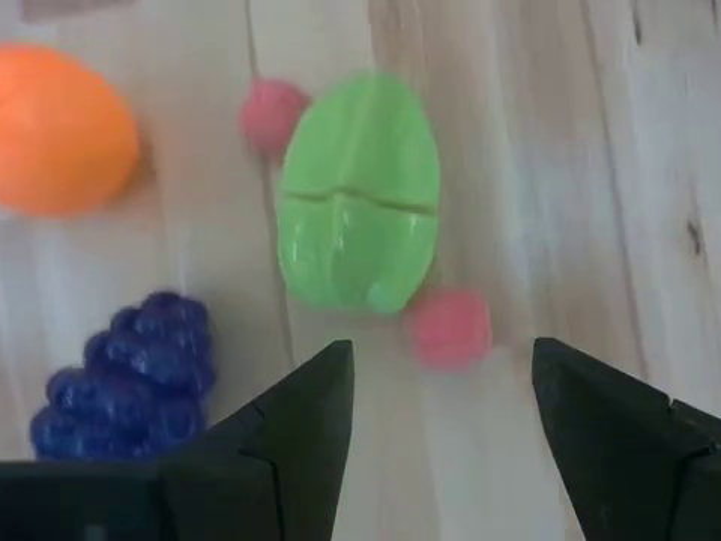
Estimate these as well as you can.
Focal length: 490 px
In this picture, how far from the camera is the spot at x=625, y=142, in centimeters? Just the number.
16.2
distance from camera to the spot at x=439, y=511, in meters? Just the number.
0.168
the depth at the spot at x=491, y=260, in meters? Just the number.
0.168
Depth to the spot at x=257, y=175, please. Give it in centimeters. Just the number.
18.2
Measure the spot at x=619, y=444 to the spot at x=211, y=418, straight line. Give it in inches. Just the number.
5.9
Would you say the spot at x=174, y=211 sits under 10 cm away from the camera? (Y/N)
N
